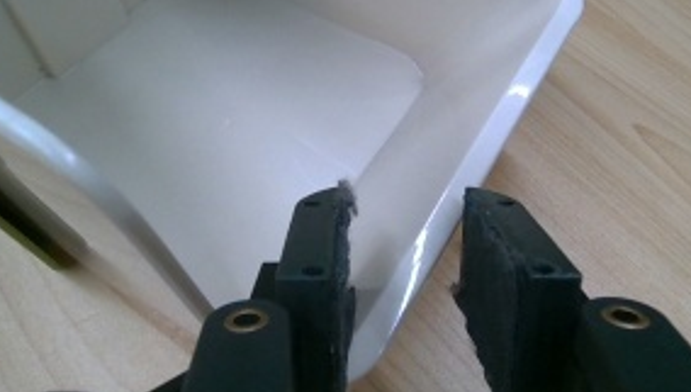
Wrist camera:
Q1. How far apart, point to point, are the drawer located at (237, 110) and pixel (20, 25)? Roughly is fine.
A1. approximately 3 in

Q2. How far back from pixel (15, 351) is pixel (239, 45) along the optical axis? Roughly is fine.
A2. approximately 2 in

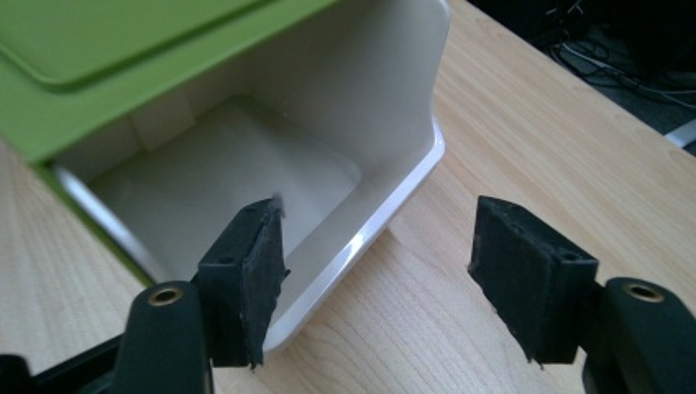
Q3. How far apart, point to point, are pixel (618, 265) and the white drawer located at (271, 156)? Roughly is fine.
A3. approximately 9 in

